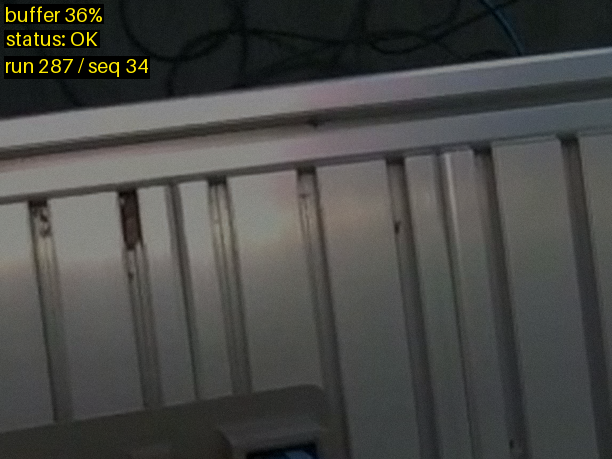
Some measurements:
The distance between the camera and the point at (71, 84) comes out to 1211 mm.
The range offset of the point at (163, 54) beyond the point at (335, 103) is 849 mm.
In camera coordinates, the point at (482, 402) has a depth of 386 mm.
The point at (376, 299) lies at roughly 384 mm from the camera.
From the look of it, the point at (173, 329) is 367 mm from the camera.
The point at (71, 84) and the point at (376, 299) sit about 937 mm from each other.
